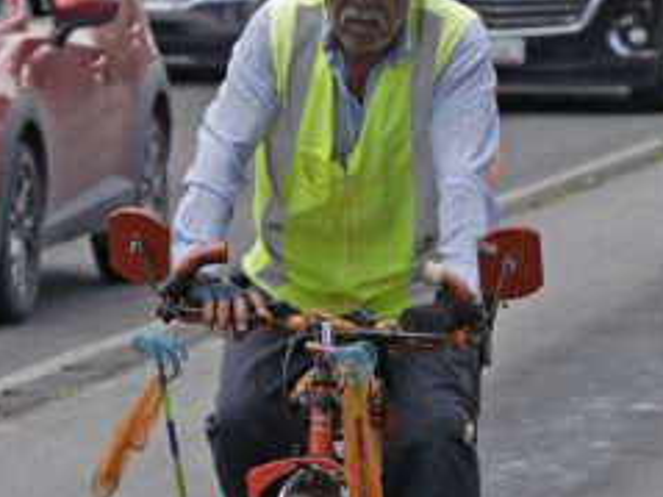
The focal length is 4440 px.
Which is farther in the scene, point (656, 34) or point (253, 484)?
point (656, 34)

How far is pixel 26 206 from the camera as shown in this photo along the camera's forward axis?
56.0 ft

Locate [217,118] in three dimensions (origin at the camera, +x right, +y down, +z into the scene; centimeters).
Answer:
(-20, -23, 775)

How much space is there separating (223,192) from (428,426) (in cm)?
54

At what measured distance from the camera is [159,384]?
7.47 meters

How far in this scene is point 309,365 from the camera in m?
7.75

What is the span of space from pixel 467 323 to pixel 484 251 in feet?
0.42

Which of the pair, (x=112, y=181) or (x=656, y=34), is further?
(x=656, y=34)

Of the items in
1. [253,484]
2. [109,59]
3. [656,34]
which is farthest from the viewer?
[656,34]

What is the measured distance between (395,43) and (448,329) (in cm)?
54

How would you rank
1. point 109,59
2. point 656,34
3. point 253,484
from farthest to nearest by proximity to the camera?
1. point 656,34
2. point 109,59
3. point 253,484

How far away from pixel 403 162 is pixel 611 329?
9.55 meters

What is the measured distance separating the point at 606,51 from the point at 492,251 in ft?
74.0

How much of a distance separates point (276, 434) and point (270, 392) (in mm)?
87

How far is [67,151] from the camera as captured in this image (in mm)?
17678

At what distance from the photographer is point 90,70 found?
18.0 metres

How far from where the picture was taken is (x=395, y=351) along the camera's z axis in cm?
772

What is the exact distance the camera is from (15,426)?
14017 millimetres

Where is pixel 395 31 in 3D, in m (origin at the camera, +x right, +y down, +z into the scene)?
(0.11, -0.38, 7.73)

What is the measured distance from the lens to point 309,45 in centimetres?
779

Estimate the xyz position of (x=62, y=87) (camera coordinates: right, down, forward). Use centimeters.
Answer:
(-106, -63, 1756)

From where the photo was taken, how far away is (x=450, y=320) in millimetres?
7614
